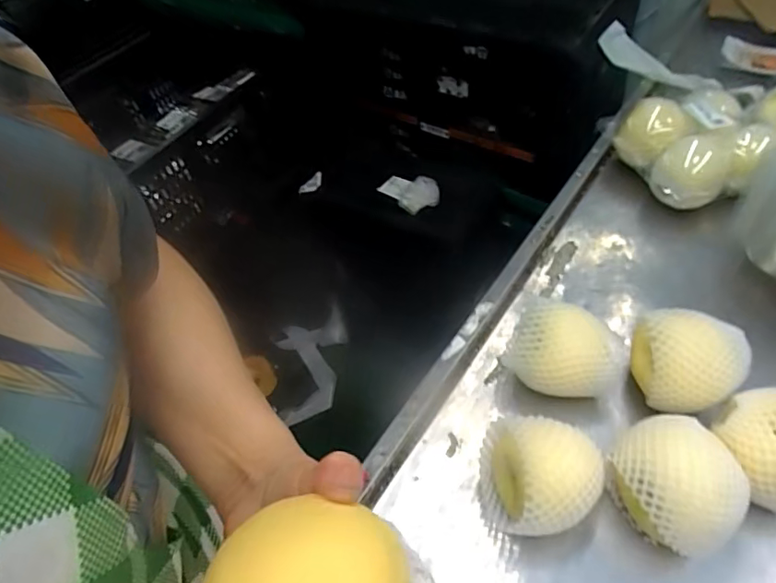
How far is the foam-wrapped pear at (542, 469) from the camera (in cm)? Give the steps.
Edges: (479, 476), (604, 476)
True size ≈ 10.9 cm
Apparent size = 604 - 479 = 125 px
Focal length ≈ 530 px
Distance = focal length * true size / apparent size = 530 * 10.9 / 125 = 46.2 cm
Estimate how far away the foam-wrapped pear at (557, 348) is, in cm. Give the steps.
Edges: (502, 355), (626, 354)
True size ≈ 12.6 cm
Apparent size = sqrt((626 - 502)^2 + (355 - 354)^2) = 124 px
Distance = focal length * true size / apparent size = 530 * 12.6 / 124 = 53.9 cm
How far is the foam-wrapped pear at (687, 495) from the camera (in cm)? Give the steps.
Edges: (629, 426), (724, 545)
True size ≈ 12.7 cm
Apparent size = sqrt((724 - 629)^2 + (545 - 426)^2) = 152 px
Distance = focal length * true size / apparent size = 530 * 12.7 / 152 = 44.3 cm
